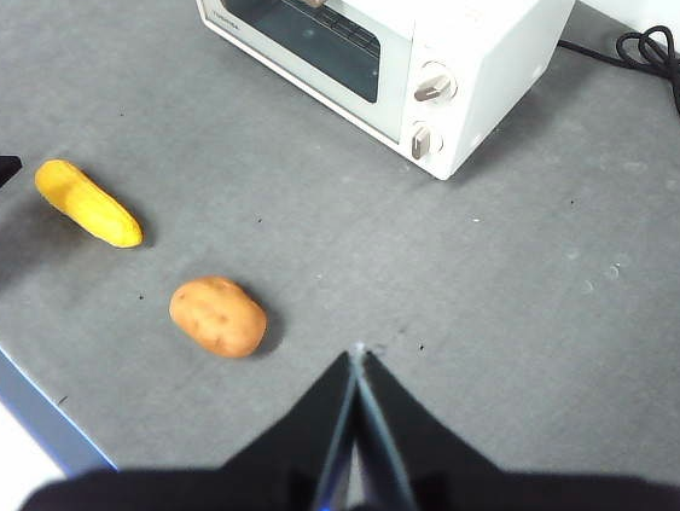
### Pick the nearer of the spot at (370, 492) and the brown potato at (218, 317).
Going with the spot at (370, 492).

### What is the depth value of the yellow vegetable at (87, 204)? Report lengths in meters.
Roughly 0.550 meters from the viewpoint.

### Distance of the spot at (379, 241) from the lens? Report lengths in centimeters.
About 57.2 centimeters from the camera.

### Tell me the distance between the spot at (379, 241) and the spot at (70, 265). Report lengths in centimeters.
My estimate is 31.3 centimeters.

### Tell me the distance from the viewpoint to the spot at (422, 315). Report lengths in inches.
21.1 inches.

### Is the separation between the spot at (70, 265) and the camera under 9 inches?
No.

